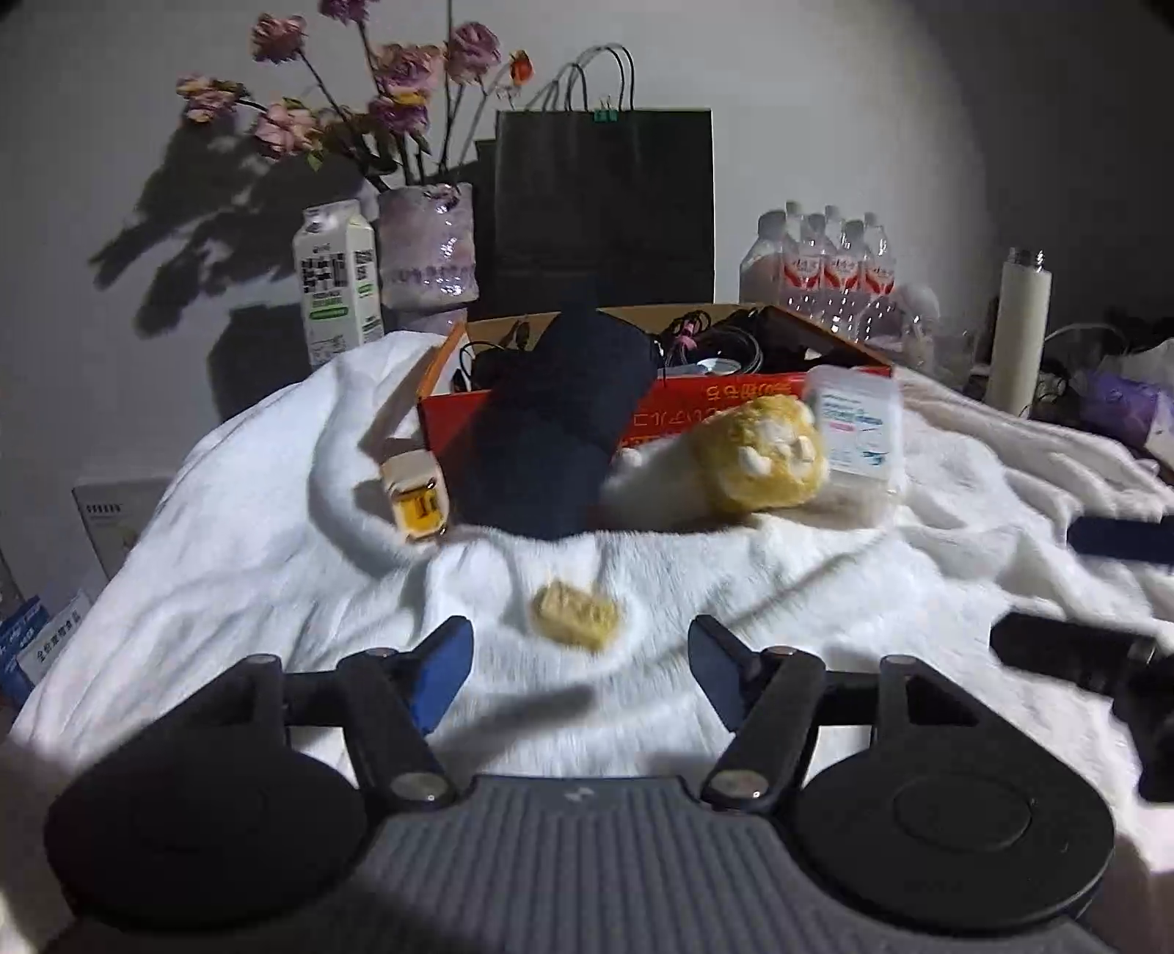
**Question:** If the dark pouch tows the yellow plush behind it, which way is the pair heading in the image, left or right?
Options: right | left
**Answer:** left

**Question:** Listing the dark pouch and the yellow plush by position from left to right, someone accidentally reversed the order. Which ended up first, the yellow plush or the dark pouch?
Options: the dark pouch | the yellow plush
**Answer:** the yellow plush

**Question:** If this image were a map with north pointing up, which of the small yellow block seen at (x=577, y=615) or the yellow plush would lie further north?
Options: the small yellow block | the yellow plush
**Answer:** the yellow plush

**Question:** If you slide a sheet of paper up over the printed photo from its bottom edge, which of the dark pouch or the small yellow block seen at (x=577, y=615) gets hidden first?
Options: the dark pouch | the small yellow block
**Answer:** the small yellow block

